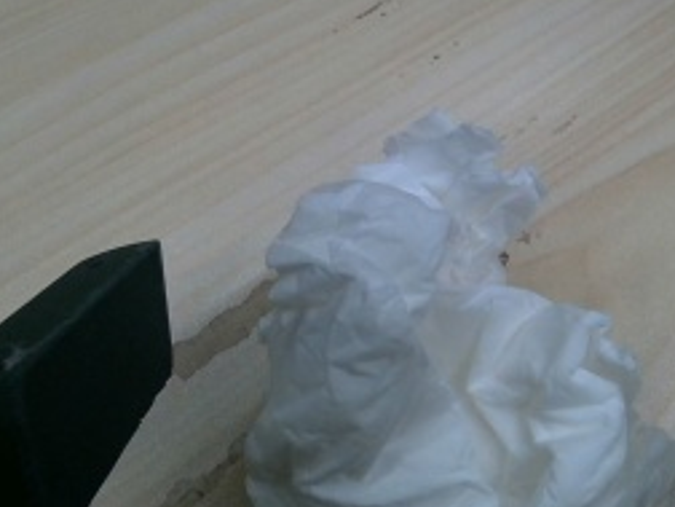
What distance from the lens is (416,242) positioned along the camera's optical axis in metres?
0.069

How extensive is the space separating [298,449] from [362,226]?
0.105 feet

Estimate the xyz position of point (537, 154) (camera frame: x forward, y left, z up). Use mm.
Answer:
(142, -50, 25)

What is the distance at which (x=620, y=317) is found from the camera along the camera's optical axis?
124 mm

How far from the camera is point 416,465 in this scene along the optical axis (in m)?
0.080

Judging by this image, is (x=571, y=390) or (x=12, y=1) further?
(x=12, y=1)

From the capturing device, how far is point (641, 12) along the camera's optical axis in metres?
0.159

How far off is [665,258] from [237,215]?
10.0cm

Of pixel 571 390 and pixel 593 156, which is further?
pixel 593 156

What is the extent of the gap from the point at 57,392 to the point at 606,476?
0.069 meters

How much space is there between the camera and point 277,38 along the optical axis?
16.5 centimetres

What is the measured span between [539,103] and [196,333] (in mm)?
103

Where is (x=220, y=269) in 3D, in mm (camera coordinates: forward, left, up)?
(135, 26, -4)

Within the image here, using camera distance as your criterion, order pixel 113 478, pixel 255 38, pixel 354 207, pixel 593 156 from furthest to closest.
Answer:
pixel 255 38, pixel 593 156, pixel 113 478, pixel 354 207

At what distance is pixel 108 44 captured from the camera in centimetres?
16.9

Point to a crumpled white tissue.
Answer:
(437,360)

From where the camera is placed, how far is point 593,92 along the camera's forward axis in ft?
0.486

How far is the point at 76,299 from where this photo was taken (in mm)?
72
